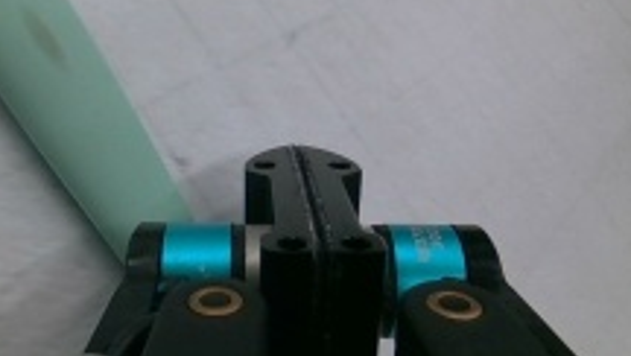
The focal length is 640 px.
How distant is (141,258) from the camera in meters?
0.07

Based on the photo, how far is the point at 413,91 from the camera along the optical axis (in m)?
0.15

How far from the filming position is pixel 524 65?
0.587ft

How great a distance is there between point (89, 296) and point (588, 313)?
0.12 metres

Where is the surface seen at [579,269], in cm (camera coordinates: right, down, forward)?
(6.1, 2.2, 15.8)

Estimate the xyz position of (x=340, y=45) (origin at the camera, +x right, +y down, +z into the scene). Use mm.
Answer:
(5, -29, 140)

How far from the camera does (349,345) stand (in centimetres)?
7.5

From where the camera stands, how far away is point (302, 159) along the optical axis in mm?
96

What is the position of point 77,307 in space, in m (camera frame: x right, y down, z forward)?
(-0.034, 0.019, 0.088)

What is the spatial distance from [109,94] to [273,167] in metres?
0.03

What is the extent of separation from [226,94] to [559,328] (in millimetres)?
89

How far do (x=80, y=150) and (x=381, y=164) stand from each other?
2.51 inches

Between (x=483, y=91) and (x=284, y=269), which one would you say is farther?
(x=483, y=91)

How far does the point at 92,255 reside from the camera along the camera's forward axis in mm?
92

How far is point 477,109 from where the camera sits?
16.0 centimetres

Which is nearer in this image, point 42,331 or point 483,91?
point 42,331

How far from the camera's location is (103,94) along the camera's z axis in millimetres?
97

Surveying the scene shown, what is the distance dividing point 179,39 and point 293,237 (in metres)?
0.06

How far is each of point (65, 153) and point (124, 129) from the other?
0.034ft

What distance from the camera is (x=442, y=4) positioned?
0.17m

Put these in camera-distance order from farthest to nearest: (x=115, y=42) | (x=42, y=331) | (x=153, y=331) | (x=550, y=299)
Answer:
(x=550, y=299)
(x=115, y=42)
(x=42, y=331)
(x=153, y=331)

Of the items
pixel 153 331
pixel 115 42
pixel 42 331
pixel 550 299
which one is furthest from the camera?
pixel 550 299

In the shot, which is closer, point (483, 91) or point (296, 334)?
point (296, 334)
